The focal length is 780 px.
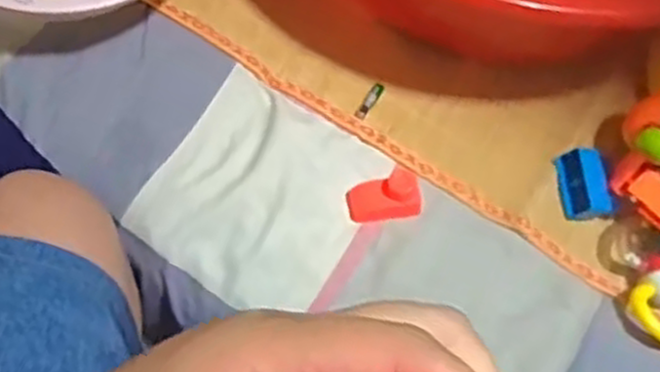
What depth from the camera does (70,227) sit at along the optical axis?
0.643 m

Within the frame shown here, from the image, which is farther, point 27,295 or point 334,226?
point 334,226

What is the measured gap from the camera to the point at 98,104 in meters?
0.718

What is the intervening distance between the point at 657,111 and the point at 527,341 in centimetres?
22.3

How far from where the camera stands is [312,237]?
688 millimetres

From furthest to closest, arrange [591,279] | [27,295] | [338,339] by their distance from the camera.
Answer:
1. [591,279]
2. [27,295]
3. [338,339]

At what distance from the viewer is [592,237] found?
0.715m

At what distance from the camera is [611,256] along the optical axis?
2.322 feet

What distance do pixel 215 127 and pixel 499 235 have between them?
0.267 meters

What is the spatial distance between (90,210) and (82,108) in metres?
0.114

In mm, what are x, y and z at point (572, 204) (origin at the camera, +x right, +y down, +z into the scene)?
(208, 15, 700)

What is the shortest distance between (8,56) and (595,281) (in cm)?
56.4

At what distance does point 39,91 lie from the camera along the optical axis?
71.1cm

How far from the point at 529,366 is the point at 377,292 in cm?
13.2

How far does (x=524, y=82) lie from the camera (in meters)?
0.778

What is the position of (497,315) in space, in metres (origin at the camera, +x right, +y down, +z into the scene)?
(0.136, 0.106, 0.661)

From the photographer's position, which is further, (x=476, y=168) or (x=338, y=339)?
(x=476, y=168)

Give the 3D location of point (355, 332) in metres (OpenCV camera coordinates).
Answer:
(0.006, 0.038, 0.207)

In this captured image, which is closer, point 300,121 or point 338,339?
point 338,339

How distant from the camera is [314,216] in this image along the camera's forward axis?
688mm

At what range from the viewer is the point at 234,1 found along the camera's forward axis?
76.5cm

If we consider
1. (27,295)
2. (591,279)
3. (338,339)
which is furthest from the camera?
(591,279)

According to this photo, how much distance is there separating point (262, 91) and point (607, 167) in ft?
1.064
